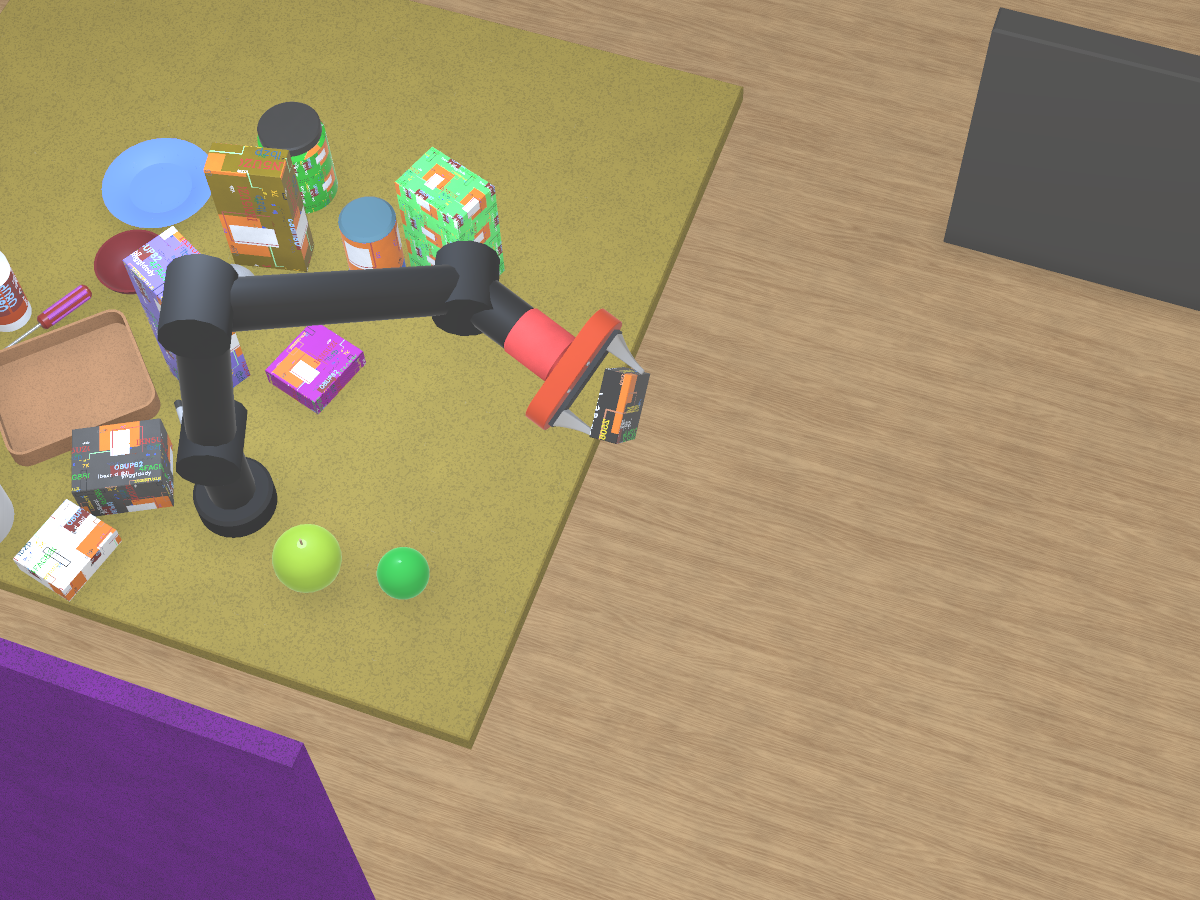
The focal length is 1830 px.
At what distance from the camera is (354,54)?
237.7 cm

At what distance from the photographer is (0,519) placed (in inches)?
79.29

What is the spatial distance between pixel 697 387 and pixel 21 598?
3.720 feet

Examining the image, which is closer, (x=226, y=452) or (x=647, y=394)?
(x=226, y=452)

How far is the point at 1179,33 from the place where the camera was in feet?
11.148

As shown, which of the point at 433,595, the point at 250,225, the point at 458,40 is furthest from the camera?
the point at 458,40

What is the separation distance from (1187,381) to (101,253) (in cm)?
177.5

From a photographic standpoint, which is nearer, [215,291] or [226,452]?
[215,291]

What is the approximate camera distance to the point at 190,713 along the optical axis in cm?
134.4

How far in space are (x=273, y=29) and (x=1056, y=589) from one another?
143.9cm

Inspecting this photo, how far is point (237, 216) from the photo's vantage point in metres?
2.126

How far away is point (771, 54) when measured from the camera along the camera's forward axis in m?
3.398

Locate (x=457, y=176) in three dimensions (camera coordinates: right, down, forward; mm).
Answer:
(-161, -308, 2066)

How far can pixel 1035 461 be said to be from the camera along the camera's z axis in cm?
295.6

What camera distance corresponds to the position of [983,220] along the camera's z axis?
10.124 ft

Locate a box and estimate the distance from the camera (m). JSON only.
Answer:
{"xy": [619, 405], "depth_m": 1.821}

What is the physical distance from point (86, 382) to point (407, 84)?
567 mm

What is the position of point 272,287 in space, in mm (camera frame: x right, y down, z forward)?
(-310, -154, 1734)
